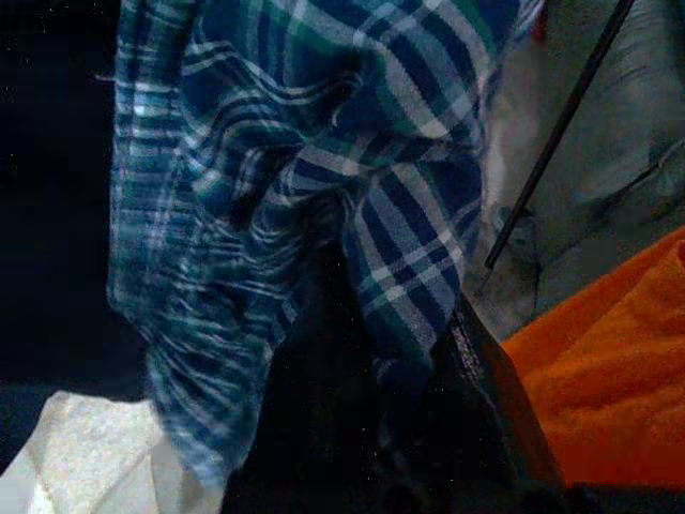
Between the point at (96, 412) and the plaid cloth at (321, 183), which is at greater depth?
the point at (96, 412)
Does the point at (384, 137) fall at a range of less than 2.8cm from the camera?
no
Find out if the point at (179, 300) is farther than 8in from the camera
no
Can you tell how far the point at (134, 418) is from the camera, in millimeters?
731mm
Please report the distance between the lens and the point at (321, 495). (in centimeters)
6.0cm
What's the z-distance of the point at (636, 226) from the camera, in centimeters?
58.0cm
